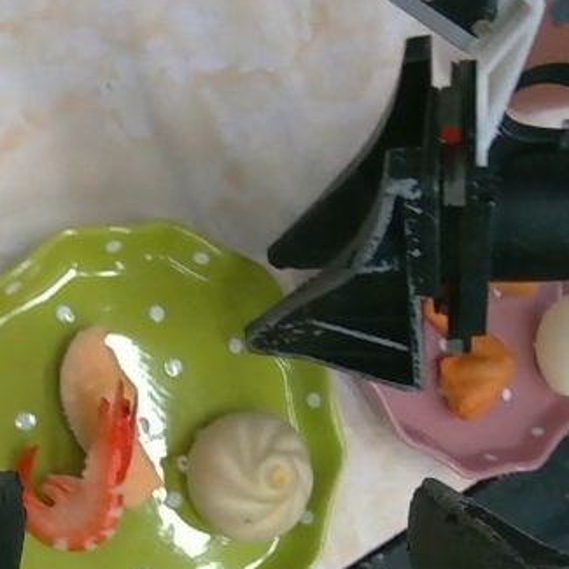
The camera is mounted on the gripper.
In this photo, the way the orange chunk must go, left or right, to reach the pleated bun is left.
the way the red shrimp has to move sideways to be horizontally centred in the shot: right.
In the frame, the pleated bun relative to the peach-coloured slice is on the right.
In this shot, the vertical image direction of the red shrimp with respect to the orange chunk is down.
